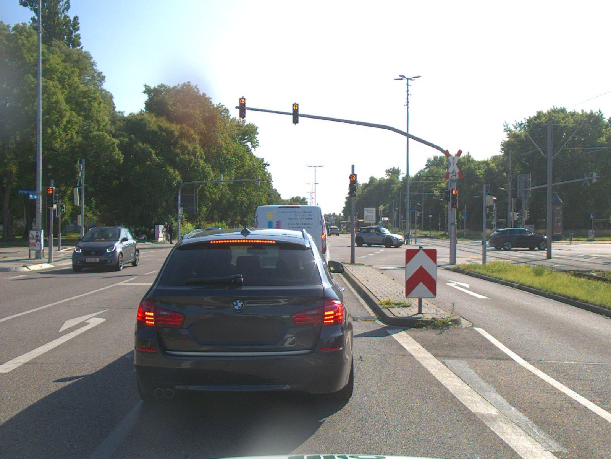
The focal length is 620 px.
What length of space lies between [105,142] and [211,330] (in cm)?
5069

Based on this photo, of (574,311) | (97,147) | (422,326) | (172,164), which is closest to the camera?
(422,326)

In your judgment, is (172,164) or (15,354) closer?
(15,354)

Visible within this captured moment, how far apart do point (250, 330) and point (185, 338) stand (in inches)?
20.2

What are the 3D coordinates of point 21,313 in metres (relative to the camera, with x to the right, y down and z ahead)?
(-5.12, 1.44, 11.12)

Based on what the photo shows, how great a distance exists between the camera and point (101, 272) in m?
21.7

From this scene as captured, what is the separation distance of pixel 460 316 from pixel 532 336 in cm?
119

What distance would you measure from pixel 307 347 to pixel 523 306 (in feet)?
28.7

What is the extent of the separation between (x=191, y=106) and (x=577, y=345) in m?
62.0

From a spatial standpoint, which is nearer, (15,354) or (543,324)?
(15,354)

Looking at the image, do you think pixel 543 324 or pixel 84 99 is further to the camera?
pixel 84 99

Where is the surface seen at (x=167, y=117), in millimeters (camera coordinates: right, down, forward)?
(-14617, -11315, 65351)

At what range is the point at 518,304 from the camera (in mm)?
12437

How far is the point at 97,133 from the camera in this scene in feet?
172

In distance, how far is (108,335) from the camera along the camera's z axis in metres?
8.76

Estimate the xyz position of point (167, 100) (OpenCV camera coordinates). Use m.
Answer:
(-14.26, -12.69, 63.75)

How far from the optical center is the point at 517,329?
932cm

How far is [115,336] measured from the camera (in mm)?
8769

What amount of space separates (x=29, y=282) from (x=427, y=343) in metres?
13.8

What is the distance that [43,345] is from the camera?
321 inches

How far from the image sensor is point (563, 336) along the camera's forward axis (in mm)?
8921

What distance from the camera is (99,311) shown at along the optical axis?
36.8 ft

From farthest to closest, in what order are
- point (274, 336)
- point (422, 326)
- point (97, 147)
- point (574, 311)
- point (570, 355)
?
1. point (97, 147)
2. point (574, 311)
3. point (422, 326)
4. point (570, 355)
5. point (274, 336)
